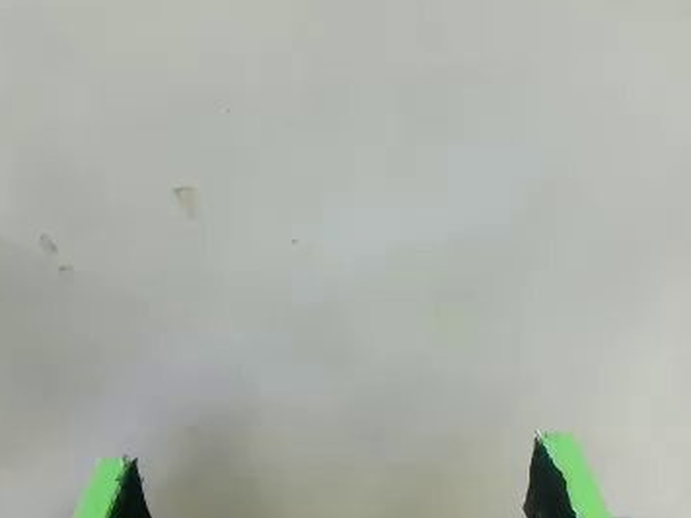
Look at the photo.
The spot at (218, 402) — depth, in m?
0.247 m
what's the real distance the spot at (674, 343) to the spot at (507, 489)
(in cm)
7.9 cm
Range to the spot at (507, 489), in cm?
23.4 cm
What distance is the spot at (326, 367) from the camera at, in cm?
24.5 cm
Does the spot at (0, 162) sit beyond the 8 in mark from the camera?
yes
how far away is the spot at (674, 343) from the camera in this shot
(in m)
0.234 m
